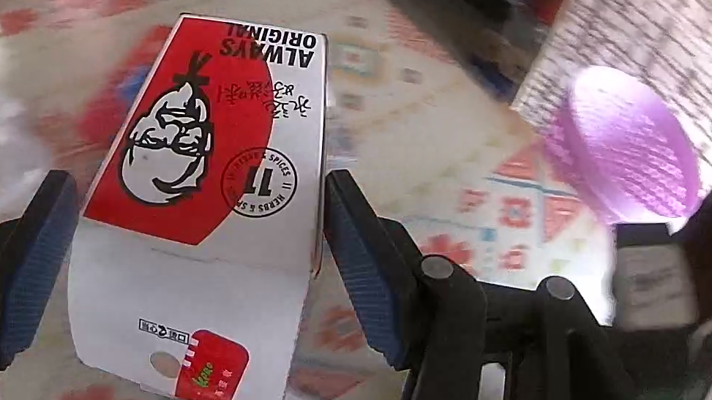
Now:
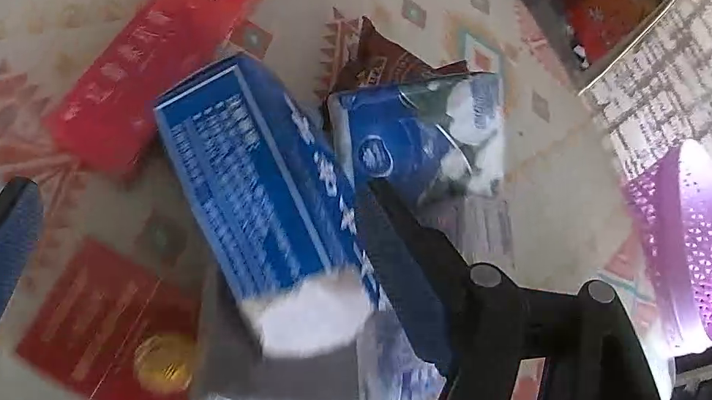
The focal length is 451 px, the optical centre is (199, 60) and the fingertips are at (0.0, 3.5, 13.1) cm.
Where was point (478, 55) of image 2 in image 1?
[348, 54]
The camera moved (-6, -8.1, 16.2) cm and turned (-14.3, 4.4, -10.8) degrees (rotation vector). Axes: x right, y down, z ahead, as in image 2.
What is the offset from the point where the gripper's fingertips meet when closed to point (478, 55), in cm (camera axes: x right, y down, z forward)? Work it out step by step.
Same point in image 1: (348, 54)
Lens distortion: too large to triangulate
Estimated depth ≈ 25.5 cm
Right of the camera ≈ 18.3 cm
Down from the camera ≈ -0.3 cm
Offset = (right, down, depth) - fingertips = (18.3, -0.3, 25.5) - (0.0, 3.5, 13.1) = (18.3, -3.8, 12.4) cm
Between the fingers? no
